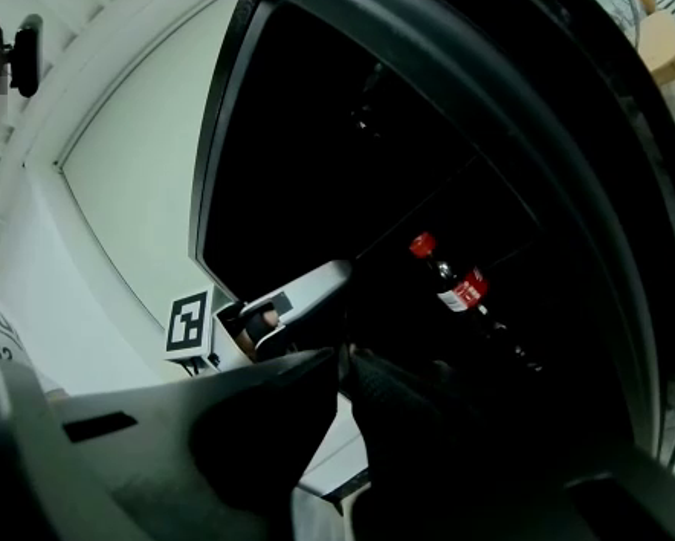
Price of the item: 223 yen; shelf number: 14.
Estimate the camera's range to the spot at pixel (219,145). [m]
~0.152 m

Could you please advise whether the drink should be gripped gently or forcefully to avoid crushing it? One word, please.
Gently

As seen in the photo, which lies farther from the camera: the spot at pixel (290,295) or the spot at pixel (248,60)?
The spot at pixel (290,295)

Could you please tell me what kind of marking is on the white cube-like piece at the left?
A black-and-white square fiducial marker

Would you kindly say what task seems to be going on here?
Reaching toward a bottle with a gripper

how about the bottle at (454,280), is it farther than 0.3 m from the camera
No

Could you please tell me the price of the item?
223 yen

